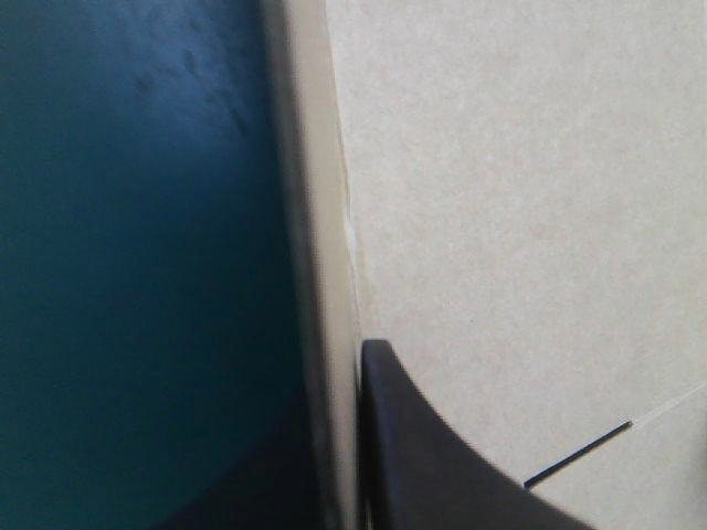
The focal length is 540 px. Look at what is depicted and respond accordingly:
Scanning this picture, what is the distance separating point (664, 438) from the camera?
24.4 centimetres

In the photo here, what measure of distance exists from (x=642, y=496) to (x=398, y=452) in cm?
22.9

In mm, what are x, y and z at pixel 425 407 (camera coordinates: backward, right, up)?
(-88, 12, -28)

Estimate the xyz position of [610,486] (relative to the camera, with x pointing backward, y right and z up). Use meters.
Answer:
(-0.242, 0.114, -0.109)

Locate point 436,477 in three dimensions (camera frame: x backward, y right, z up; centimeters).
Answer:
(-6.8, 1.1, -3.0)

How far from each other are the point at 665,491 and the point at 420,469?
0.239 m

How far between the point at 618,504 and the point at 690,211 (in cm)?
13.2

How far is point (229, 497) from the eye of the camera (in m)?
0.065

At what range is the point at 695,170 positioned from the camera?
0.738 feet

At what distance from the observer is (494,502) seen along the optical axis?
2.43 inches

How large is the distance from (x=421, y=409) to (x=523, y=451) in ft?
0.539

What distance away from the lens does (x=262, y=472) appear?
0.233 feet

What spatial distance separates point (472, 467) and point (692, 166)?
206 millimetres

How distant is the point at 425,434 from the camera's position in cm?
8.0

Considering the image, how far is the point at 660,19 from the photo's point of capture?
8.34 inches

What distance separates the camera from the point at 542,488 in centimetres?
23.4

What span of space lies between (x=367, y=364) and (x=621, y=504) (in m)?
0.207

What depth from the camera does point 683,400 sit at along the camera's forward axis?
0.795ft
